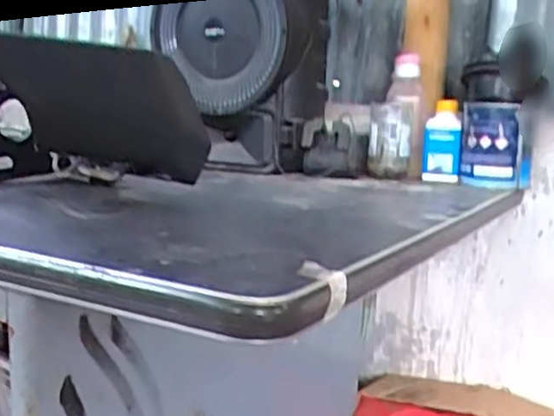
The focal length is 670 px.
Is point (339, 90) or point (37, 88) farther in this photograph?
point (339, 90)

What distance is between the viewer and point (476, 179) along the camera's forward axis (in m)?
1.039

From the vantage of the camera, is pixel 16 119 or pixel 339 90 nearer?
pixel 16 119

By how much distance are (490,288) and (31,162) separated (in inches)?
29.83

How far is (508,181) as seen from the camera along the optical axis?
1009 millimetres

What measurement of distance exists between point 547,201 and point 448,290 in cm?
22.9

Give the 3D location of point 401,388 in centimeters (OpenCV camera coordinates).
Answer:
(20.7, 30.0, 111.1)

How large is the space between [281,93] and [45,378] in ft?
2.228

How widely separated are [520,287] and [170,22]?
0.734 metres

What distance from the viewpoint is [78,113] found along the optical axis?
0.733 metres

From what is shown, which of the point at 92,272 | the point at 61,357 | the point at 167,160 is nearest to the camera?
the point at 92,272

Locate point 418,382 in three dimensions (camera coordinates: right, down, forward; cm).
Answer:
(24.7, 30.3, 116.5)

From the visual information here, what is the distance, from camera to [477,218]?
784 millimetres

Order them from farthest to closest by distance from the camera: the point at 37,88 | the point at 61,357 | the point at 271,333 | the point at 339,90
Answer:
the point at 339,90 → the point at 37,88 → the point at 61,357 → the point at 271,333

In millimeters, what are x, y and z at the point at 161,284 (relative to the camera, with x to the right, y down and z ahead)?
(-74, 49, 435)

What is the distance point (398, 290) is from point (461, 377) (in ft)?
0.609

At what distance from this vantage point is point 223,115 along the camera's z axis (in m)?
1.119

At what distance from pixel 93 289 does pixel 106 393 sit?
0.174 meters

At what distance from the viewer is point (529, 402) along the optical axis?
43.21 inches

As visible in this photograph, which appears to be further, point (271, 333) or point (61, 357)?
point (61, 357)

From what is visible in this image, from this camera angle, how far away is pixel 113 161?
0.730 meters

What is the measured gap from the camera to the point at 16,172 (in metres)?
0.900

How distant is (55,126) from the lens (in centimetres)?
78.0
